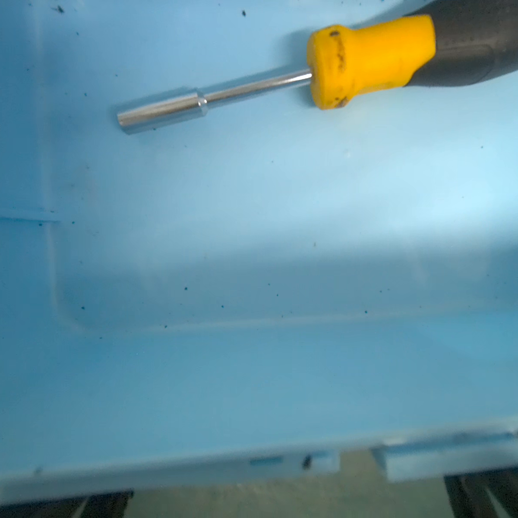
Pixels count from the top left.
Q1. Along the gripper's own up/down axis, how far is the yellow-handled screwdriver from the gripper's pointing line?
A1. Up by 10.4 cm.

Q2. Whether the yellow-handled screwdriver is to the gripper's right.
A2. Yes.

Q3. How much farther forward along the tool axis is the yellow-handled screwdriver than the fingertips?
A3. Around 5.8 cm.

